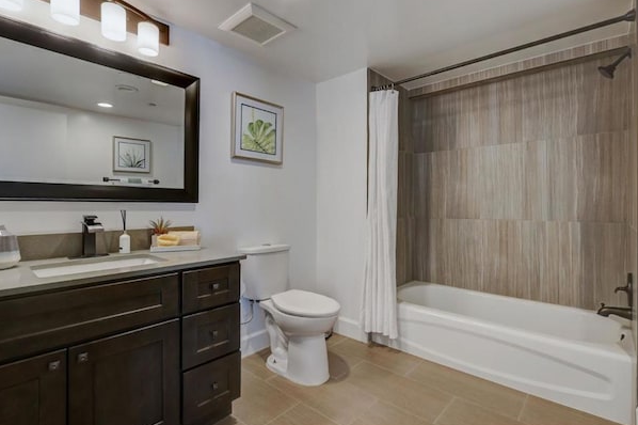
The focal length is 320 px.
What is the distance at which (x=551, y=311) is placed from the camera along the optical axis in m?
2.32

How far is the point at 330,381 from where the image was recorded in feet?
6.72

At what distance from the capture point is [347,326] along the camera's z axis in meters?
2.75

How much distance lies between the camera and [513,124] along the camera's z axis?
101 inches

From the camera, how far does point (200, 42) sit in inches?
82.3

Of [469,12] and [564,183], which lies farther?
[564,183]

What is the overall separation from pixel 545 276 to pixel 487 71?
167 centimetres

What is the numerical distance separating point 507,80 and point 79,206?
3.08m

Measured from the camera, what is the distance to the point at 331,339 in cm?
270

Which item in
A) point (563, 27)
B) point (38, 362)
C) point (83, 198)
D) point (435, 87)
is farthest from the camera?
point (435, 87)

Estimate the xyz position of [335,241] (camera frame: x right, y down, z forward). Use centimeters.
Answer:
(15, 26, 283)

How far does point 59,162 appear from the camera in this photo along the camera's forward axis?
1.56 meters

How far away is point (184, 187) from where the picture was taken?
6.59 feet

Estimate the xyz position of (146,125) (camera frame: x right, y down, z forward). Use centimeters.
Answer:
(-101, -51, 187)

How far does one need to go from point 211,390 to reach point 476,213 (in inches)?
93.4

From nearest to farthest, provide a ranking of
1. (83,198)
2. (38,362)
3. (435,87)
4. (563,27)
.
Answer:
(38,362), (83,198), (563,27), (435,87)

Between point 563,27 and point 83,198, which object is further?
point 563,27

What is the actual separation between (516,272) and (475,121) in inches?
51.2

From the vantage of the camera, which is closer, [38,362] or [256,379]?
[38,362]

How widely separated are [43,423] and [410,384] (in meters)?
1.80

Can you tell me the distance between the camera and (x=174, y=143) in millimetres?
1970

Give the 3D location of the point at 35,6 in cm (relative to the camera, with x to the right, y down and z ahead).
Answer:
(-132, -96, 148)

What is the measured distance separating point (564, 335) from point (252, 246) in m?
2.31
